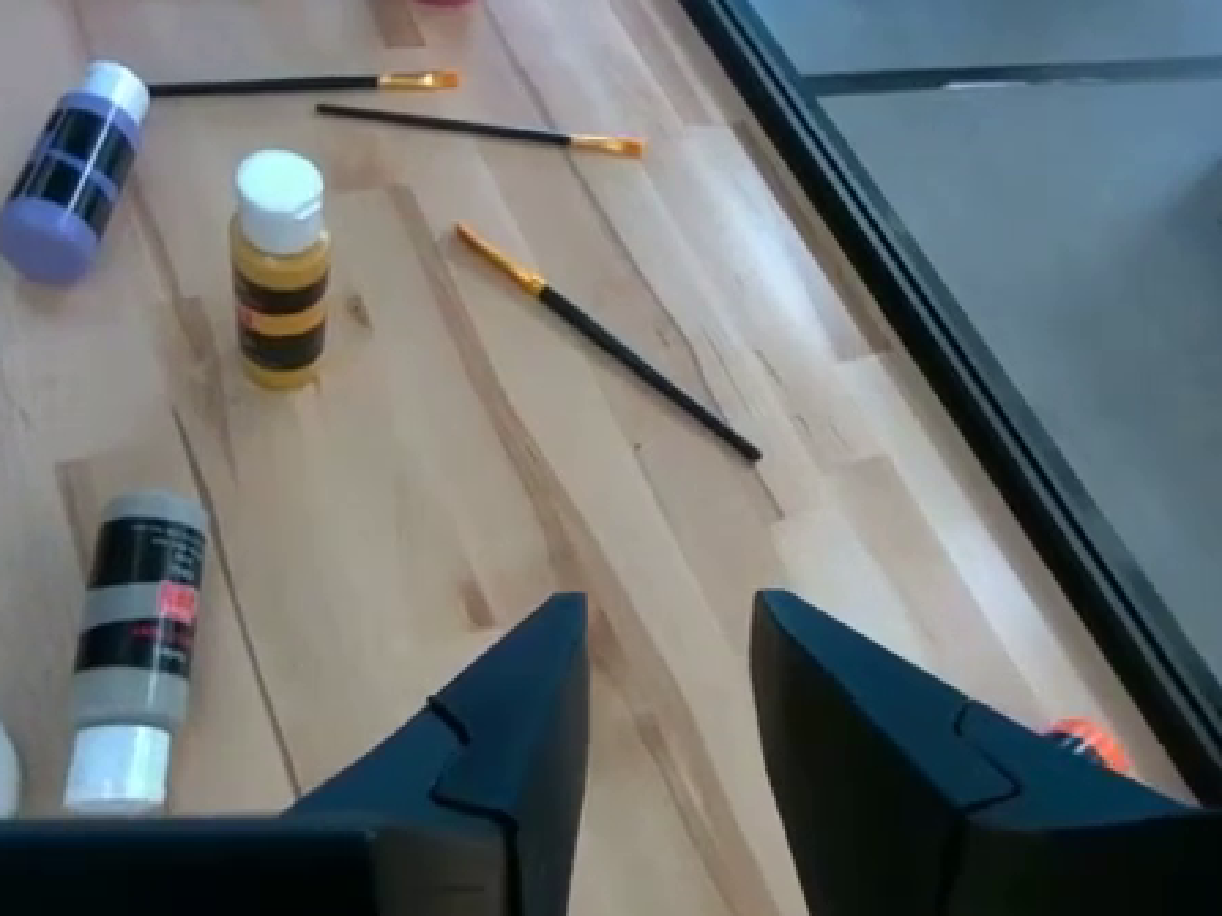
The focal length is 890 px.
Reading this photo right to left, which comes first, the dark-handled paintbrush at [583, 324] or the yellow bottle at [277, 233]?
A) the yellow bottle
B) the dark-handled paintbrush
B)
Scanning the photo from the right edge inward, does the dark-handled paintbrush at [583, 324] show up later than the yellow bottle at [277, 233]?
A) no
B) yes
A)
